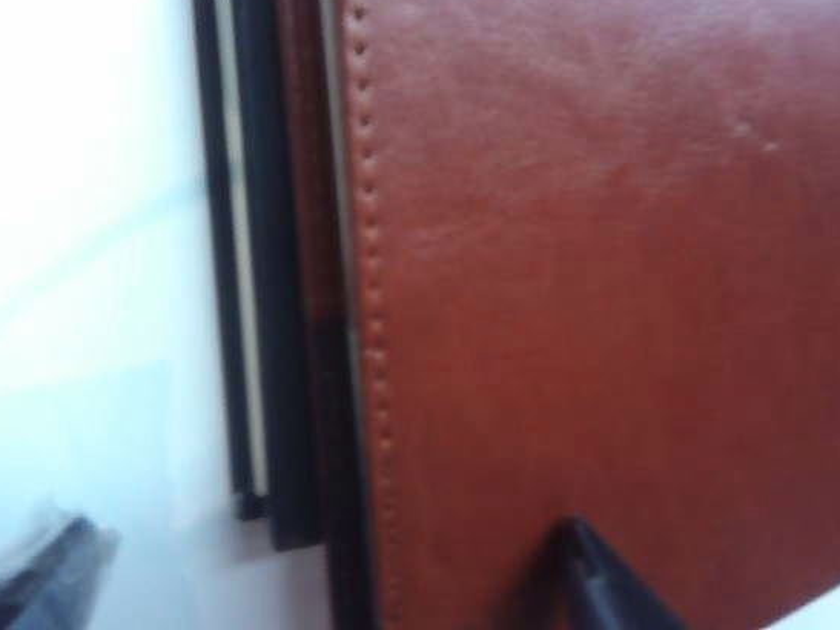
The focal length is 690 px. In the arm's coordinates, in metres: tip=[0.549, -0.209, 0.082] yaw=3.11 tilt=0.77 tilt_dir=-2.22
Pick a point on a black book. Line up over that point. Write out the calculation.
Black book: pixel (283, 354)
Spot straight below the gripper: (293, 523)
Error right in the image ≈ -0.004 m
Error up in the image ≈ 0.025 m
Image right, in the arm's axes = (cos(yaw), sin(yaw)) = (cos(3.11), sin(3.11)) = (-1.000, 0.032)
Image up, in the arm's axes = (-sin(yaw), cos(yaw)) = (-0.032, -1.000)
Move = error right * image right + error up * image up = -0.004 * (-1.000, 0.032) + 0.025 * (-0.032, -1.000) = (0.003, -0.025) m
New position = tip + move = (0.549, -0.209) + (0.003, -0.025) = (0.552, -0.234) m
Distance to move = sqrt(0.003^2 + (-0.025)^2) = 0.025 m
Already lined up (within 0.02 m)? 0.025 >= 0.02, so no
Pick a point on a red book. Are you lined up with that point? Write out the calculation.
Red book: pixel (607, 232)
Spot straight below the gripper: (293, 523)
Error right in the image ≈ 0.037 m
Error up in the image ≈ 0.044 m
Image right, in the arm's axes = (cos(yaw), sin(yaw)) = (cos(3.11), sin(3.11)) = (-1.000, 0.032)
Image up, in the arm's axes = (-sin(yaw), cos(yaw)) = (-0.032, -1.000)
Move = error right * image right + error up * image up = 0.037 * (-1.000, 0.032) + 0.044 * (-0.032, -1.000) = (-0.038, -0.043) m
New position = tip + move = (0.549, -0.209) + (-0.038, -0.043) = (0.511, -0.252) m
Distance to move = sqrt((-0.038)^2 + (-0.043)^2) = 0.057 m
Lined up (within 0.02 m)? 0.057 >= 0.02, so no
